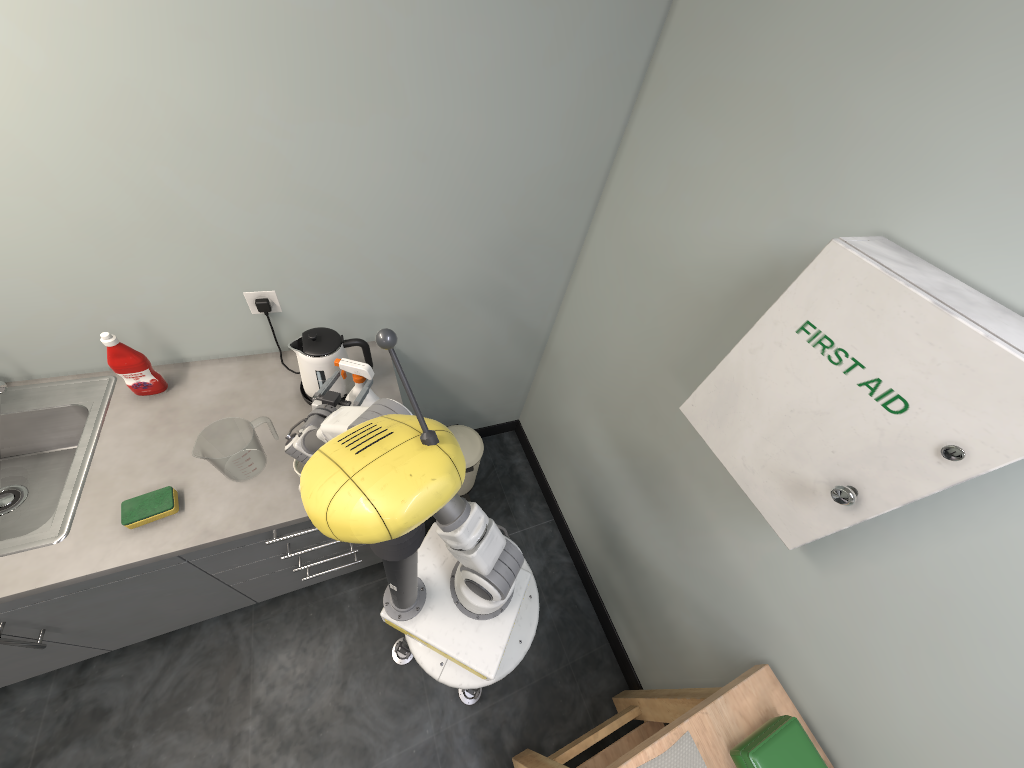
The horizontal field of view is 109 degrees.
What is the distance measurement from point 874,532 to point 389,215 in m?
1.363

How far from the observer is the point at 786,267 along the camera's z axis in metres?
0.780

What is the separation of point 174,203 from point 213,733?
172.6cm

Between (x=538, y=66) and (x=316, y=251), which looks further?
(x=316, y=251)

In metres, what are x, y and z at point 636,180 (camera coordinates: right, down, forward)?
(0.380, -0.621, 1.116)

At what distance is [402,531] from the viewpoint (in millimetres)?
295

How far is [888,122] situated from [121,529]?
174.2 centimetres

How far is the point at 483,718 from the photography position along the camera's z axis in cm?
144.7

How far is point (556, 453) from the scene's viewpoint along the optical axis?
6.237 feet

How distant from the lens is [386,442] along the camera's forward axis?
34.1 centimetres

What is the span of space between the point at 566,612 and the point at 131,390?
186.1cm

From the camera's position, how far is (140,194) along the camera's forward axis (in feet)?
2.711

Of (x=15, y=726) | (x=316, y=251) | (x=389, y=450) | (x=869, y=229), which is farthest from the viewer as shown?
(x=15, y=726)

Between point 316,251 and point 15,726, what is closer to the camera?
point 316,251

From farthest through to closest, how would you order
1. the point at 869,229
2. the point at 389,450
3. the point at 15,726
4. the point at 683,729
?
1. the point at 15,726
2. the point at 683,729
3. the point at 869,229
4. the point at 389,450

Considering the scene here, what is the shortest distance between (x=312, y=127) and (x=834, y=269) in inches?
42.98

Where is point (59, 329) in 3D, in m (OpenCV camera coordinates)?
(-1.205, -0.145, 0.974)

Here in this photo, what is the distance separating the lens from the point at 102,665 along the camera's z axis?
1.338 m

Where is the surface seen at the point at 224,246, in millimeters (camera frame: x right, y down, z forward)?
(-760, -364, 967)

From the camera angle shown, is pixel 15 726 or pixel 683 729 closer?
pixel 683 729

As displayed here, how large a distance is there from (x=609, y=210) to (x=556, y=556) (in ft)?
5.345

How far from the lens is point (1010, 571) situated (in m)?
0.565

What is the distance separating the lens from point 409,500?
0.949 ft
